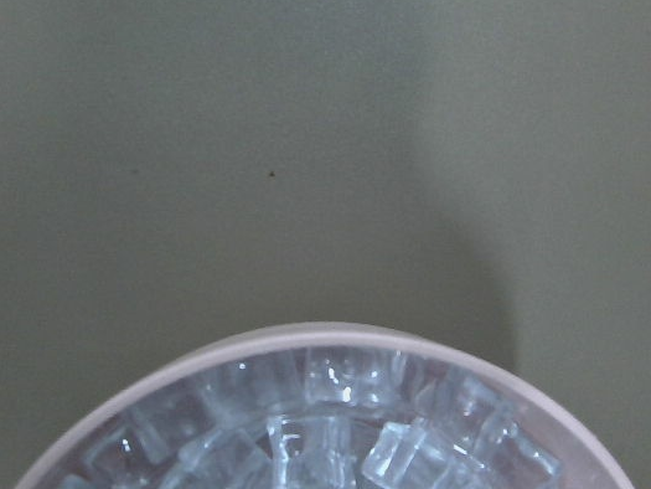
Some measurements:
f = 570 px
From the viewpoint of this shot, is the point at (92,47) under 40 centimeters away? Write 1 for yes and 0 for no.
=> 1
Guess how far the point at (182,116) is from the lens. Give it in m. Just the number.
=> 0.235
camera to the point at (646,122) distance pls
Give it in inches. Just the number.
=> 9.8
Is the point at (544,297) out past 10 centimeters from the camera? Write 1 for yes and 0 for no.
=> 1
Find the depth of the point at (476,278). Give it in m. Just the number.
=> 0.254
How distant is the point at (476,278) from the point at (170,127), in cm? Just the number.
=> 14.6
